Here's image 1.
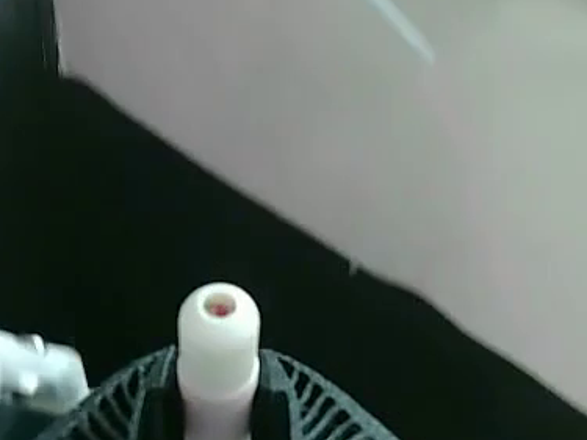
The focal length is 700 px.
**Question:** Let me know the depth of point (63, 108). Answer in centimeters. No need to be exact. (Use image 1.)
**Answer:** 59

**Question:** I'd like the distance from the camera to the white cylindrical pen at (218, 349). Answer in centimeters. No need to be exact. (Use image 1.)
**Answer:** 11

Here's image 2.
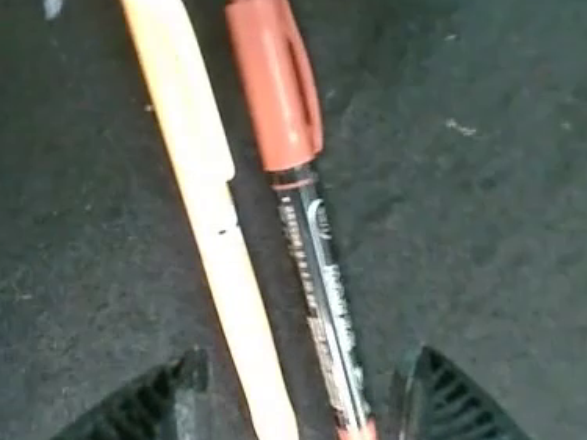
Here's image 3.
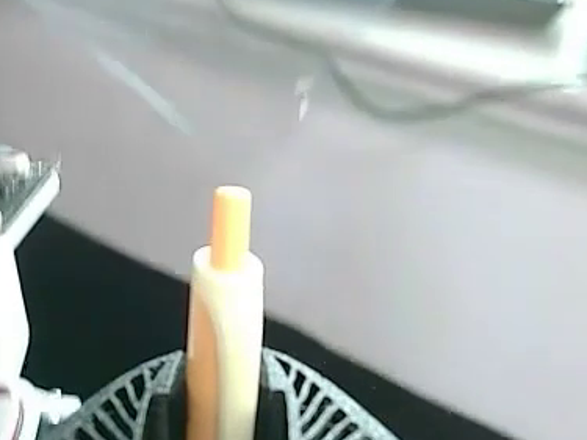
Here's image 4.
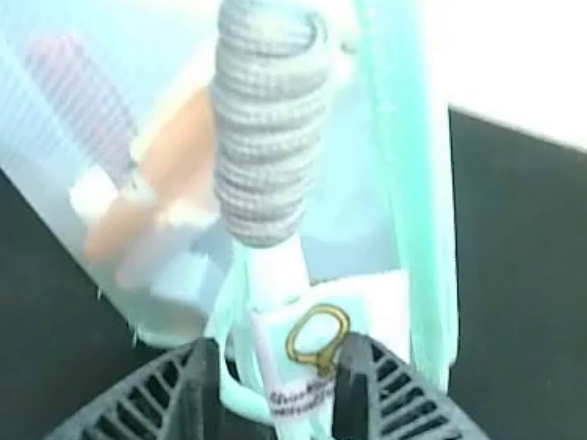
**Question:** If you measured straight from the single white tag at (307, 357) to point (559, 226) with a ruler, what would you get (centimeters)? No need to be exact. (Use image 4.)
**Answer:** 26

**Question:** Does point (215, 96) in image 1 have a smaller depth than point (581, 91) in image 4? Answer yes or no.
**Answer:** No.

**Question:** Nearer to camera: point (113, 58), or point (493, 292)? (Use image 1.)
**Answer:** point (493, 292)

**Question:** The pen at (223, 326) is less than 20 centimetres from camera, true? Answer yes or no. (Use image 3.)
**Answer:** Yes.

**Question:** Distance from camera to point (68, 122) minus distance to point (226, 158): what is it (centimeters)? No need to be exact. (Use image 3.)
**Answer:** 9

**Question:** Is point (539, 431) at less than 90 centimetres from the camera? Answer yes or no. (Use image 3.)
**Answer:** Yes.

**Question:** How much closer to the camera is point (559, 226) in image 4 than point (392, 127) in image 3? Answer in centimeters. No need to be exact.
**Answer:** 8

